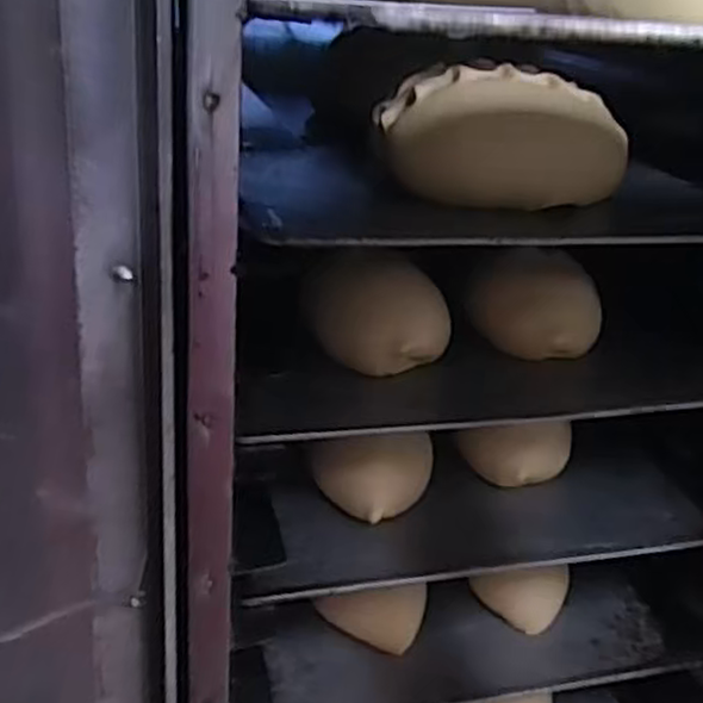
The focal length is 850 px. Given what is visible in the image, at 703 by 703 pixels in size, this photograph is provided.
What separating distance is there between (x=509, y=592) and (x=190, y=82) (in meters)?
0.614

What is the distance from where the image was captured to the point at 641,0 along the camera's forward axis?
1.177ft

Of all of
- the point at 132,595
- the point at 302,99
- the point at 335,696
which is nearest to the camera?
the point at 132,595

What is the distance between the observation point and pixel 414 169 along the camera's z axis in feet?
2.180

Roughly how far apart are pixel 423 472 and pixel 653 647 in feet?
0.955

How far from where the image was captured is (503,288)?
71.5cm

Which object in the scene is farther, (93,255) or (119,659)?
(119,659)

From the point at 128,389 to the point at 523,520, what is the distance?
1.376ft

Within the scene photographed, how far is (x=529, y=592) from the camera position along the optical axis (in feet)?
2.783

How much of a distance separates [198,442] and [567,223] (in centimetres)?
35.6

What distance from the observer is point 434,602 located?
84.8 cm

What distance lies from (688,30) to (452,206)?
1.426ft

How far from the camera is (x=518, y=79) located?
0.662 m

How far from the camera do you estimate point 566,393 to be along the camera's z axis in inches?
28.40

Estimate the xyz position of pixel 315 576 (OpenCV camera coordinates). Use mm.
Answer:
(-28, 175, 672)

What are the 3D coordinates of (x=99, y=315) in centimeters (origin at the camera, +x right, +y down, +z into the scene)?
(-13.2, -1.9, 44.9)

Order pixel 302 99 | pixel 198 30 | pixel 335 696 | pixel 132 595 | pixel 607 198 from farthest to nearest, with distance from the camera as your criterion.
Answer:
pixel 302 99 → pixel 335 696 → pixel 607 198 → pixel 132 595 → pixel 198 30

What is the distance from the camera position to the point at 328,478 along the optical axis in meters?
0.733

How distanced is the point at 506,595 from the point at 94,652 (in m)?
0.445

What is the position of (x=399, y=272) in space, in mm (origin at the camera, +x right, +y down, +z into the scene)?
(40, -67, 707)

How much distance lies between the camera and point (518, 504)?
78.0cm

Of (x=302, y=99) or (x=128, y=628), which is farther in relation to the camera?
(x=302, y=99)

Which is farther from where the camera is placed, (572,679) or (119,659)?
(572,679)
